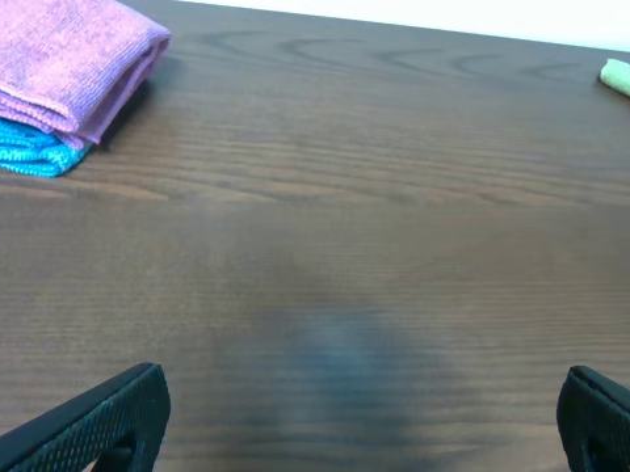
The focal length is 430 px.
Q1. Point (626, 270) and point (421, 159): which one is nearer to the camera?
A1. Point (626, 270).

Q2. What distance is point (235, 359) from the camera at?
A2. Around 0.234 m.

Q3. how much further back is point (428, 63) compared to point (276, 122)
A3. Around 0.113 m.

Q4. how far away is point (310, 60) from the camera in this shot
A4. Around 0.470 m.

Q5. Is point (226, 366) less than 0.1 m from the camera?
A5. No.

